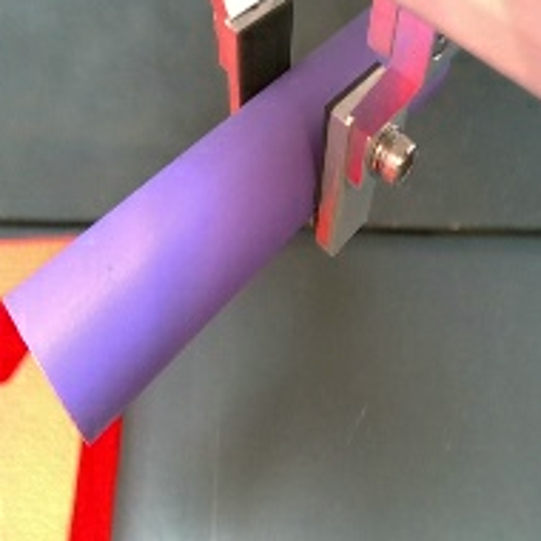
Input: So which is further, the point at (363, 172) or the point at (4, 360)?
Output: the point at (4, 360)
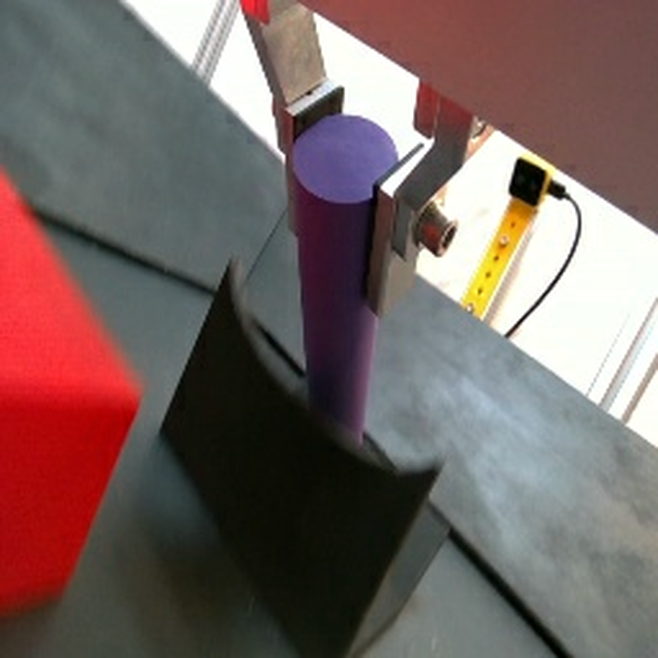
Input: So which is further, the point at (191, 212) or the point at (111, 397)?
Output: the point at (191, 212)
